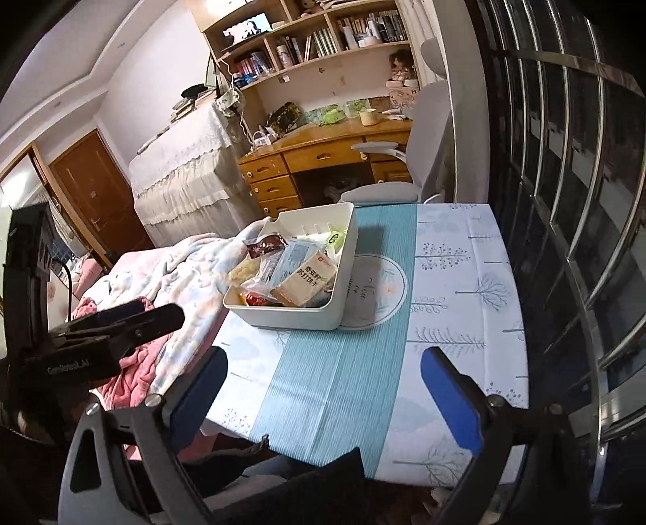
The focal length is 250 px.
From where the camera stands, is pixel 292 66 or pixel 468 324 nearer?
pixel 468 324

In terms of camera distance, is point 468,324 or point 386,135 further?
point 386,135

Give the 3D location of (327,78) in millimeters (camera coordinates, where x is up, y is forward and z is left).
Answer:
(1359, 1279, -21)

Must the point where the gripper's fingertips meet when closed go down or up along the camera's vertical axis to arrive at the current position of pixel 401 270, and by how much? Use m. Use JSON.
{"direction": "up", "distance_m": 0.053}

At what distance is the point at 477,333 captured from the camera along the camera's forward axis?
1.212 ft

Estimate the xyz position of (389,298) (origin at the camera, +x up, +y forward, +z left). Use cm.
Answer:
(-4.0, 48.2, -13.1)

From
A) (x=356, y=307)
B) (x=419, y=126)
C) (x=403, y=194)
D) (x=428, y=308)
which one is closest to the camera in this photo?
(x=428, y=308)

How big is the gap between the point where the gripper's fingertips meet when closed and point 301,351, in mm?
353

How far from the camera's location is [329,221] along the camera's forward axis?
650 millimetres

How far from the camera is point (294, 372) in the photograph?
0.436 meters

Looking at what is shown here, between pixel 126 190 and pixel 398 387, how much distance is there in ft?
12.472

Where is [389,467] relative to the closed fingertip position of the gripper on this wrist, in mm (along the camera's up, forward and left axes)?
(-244, 148, -95)

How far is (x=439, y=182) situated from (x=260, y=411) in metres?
0.825

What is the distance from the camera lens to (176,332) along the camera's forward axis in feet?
2.590

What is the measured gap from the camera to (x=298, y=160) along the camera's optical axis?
1.314 m

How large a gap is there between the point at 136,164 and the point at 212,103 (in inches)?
50.14

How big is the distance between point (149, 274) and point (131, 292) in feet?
0.502

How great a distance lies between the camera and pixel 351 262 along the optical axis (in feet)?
1.823

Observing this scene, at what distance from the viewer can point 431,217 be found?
600mm

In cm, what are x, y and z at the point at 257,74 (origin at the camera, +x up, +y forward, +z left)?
(133.5, 117.1, 43.5)

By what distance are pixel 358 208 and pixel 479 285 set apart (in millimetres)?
423

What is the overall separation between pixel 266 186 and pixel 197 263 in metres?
0.747

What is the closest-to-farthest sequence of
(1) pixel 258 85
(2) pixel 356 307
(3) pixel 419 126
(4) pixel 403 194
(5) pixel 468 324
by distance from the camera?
(5) pixel 468 324 → (2) pixel 356 307 → (4) pixel 403 194 → (3) pixel 419 126 → (1) pixel 258 85

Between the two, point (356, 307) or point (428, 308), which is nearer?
point (428, 308)

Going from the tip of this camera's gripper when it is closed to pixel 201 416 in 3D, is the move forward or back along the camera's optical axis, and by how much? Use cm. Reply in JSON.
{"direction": "back", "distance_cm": 4.3}

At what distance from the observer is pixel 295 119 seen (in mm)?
1516

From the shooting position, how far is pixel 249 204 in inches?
66.17
